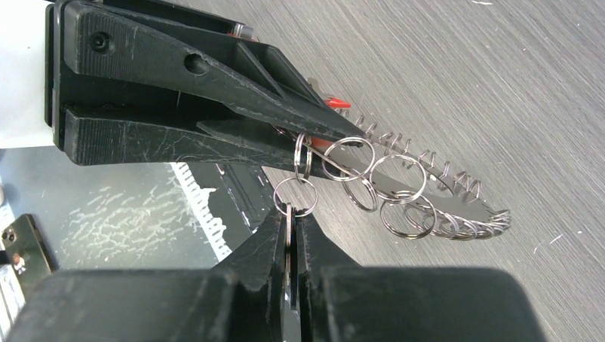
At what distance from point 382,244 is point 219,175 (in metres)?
0.258

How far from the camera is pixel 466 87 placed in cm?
42.4

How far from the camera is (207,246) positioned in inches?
19.26

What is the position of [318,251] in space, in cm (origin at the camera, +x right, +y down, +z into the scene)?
(0.4, 2.2, 8.9)

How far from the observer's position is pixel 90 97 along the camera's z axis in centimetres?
12.7

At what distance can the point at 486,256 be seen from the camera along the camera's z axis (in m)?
0.397

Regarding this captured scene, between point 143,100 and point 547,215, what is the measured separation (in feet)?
1.453

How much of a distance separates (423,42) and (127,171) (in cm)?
50.0

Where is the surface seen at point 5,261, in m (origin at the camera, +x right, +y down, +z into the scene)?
(-0.538, 0.164, 0.578)

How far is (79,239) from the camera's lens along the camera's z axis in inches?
21.68

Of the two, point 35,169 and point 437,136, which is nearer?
point 437,136

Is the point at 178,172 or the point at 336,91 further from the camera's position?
the point at 178,172

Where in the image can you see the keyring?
[425,197]

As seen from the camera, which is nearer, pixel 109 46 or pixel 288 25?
pixel 109 46

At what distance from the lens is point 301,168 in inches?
6.00

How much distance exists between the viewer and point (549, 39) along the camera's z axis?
0.405 metres

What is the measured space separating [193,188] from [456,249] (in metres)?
0.382

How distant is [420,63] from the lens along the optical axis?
1.448ft
